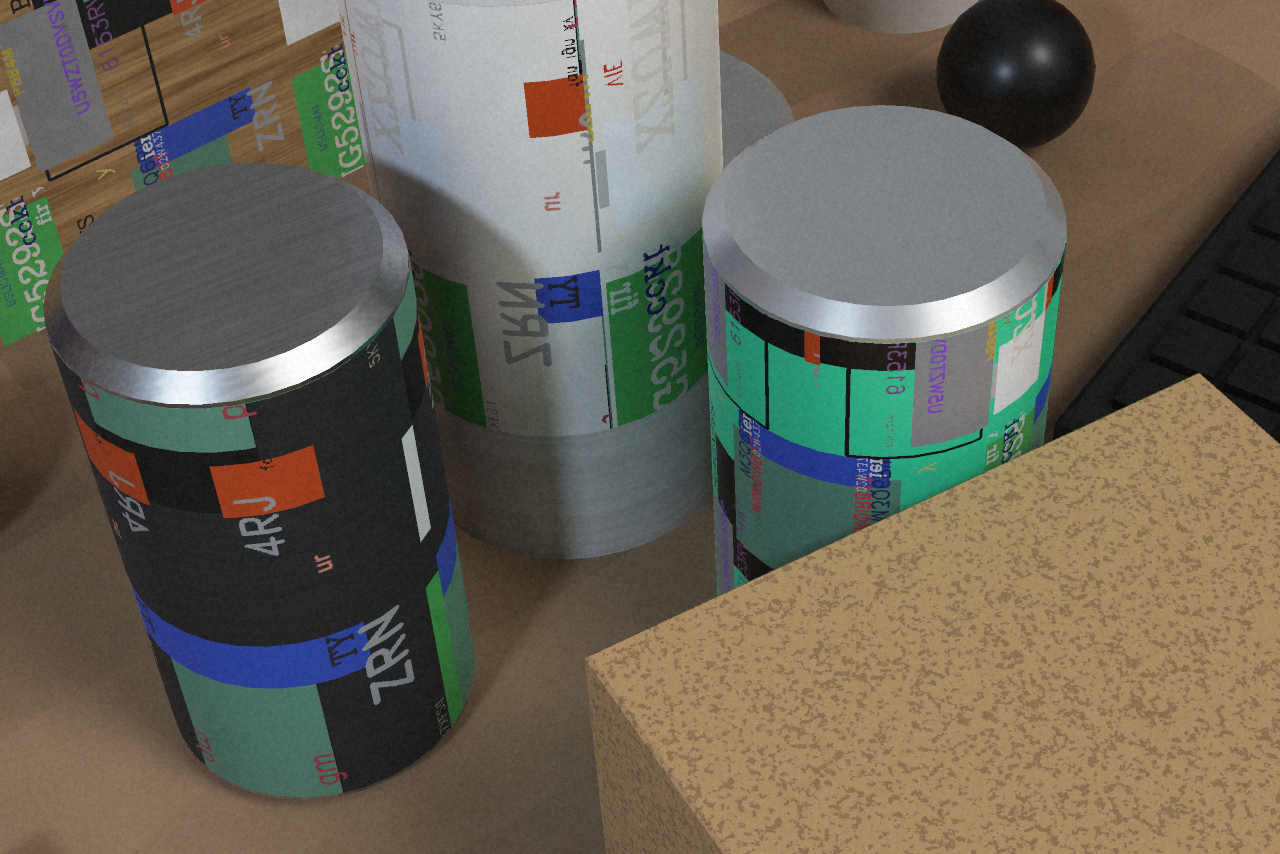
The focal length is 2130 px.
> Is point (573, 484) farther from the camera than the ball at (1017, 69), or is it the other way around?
The ball at (1017, 69) is farther.
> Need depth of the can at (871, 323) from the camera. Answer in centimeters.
The can at (871, 323) sits about 36.6 cm away.
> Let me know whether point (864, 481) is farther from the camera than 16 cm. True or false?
True
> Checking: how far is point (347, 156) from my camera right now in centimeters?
Somewhere near 104.0 cm.
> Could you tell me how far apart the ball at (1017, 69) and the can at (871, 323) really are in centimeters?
roughly 21.8 cm
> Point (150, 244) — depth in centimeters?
Roughly 38.8 cm from the viewpoint.
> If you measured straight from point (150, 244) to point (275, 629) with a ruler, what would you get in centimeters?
Around 7.6 cm, point to point.
